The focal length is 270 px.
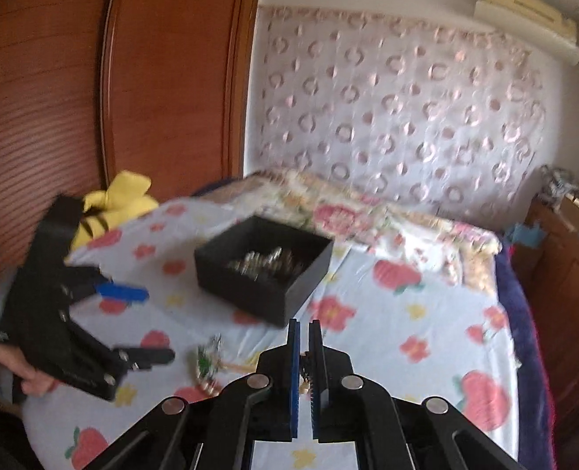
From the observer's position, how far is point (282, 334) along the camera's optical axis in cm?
27.6

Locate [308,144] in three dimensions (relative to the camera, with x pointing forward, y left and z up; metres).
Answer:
(2.158, -0.153, 0.751)

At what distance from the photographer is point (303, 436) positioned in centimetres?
17.5

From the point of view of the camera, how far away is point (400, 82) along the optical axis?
1.633 m

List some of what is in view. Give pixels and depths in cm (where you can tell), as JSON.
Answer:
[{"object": "chain", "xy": [304, 376]}, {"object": "wooden wardrobe", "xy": [86, 97]}, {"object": "flowered quilt", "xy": [350, 215], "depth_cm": 121.5}]

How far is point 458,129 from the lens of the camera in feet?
5.168

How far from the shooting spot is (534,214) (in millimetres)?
1383

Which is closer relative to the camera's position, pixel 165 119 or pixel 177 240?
pixel 177 240

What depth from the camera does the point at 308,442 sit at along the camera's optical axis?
170mm

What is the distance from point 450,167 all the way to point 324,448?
205.8 cm

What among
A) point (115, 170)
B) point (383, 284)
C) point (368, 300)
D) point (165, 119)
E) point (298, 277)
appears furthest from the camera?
point (165, 119)

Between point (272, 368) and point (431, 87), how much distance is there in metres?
2.094

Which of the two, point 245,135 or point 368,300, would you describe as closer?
point 368,300

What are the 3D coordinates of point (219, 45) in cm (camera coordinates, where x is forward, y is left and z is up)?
(104.6, 34.7, 92.3)

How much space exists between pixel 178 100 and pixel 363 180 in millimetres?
1530

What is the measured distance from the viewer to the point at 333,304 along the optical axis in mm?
320

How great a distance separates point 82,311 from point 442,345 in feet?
1.482

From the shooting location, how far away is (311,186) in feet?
4.675
